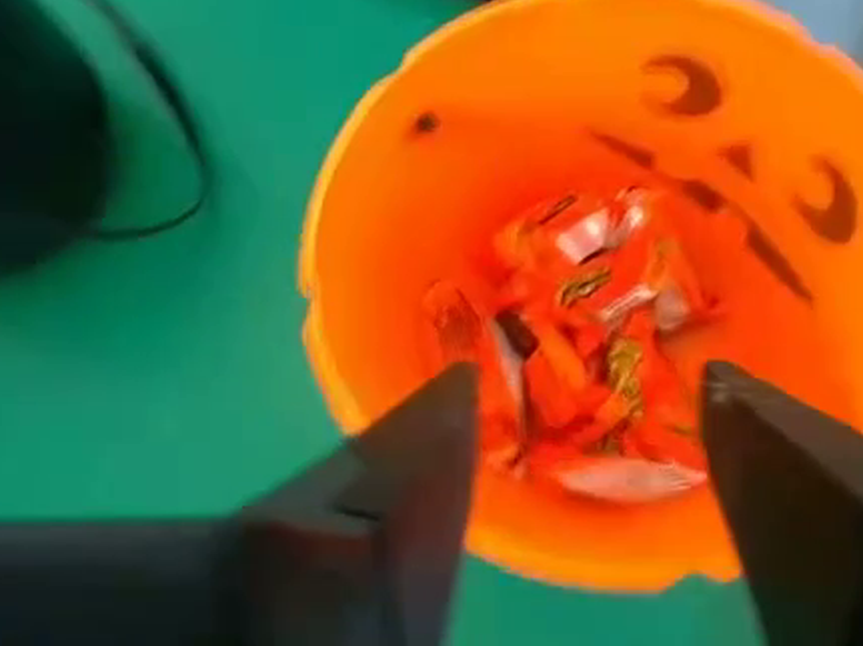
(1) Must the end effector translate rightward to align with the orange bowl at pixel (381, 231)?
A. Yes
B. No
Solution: B
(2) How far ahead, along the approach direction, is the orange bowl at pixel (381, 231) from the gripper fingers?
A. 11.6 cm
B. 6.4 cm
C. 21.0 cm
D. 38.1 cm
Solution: A
